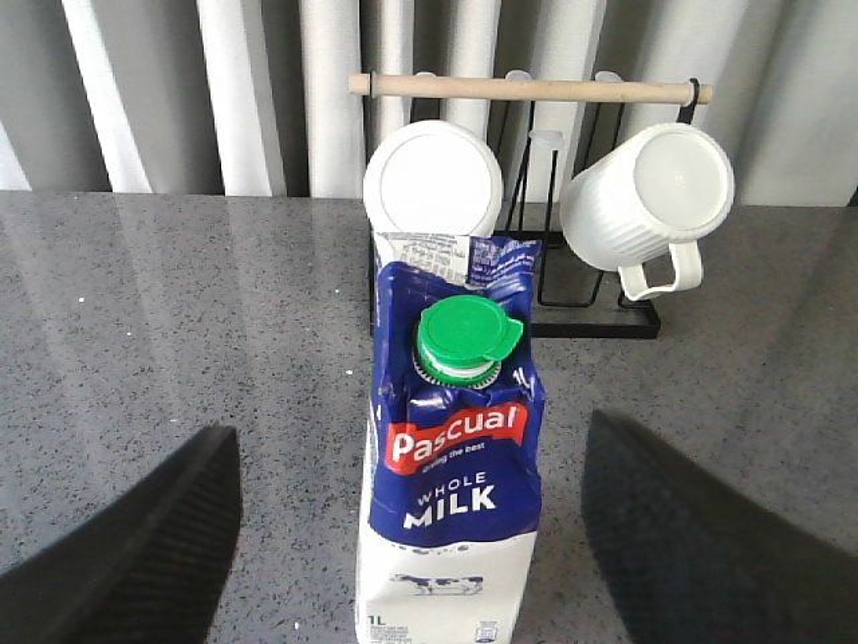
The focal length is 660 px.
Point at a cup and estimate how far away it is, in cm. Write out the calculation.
Position in the image: (657, 195)
Edges: (590, 263), (729, 166)
Size in the image = sqrt((729 - 590)^2 + (263 - 166)^2) = 169 px
True size: about 11.1 cm
Distance from the camera = focal length * true size / size in the image = 660 * 11.1 / 169 = 43.3 cm
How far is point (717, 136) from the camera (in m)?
0.64
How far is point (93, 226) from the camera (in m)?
0.58
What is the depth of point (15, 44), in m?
0.55
